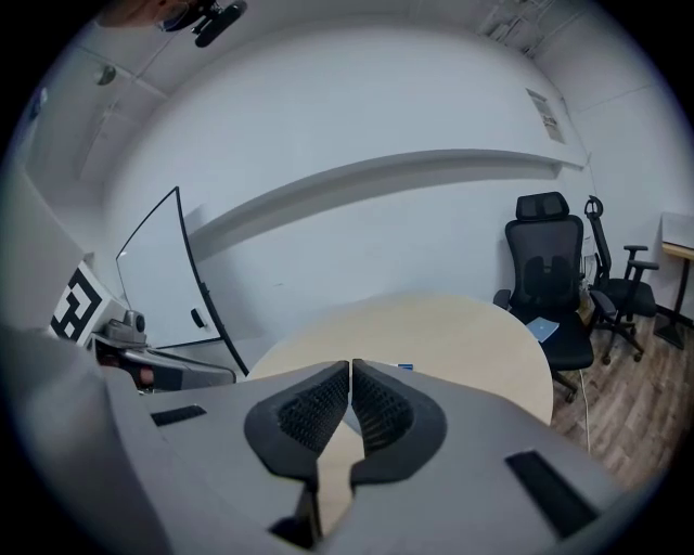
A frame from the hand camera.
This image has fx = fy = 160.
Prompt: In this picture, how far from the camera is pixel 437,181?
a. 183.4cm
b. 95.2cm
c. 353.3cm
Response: b

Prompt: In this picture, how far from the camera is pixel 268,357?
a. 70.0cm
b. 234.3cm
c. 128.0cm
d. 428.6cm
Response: a

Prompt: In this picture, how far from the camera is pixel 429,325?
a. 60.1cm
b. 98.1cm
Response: a

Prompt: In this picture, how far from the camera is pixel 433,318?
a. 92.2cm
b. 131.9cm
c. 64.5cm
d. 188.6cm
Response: c

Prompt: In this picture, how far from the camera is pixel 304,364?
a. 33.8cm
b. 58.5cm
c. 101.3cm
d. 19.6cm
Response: b

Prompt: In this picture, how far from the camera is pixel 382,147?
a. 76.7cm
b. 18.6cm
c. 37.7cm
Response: a

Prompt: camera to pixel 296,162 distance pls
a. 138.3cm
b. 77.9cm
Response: b

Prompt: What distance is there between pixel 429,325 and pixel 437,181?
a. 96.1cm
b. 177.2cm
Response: a

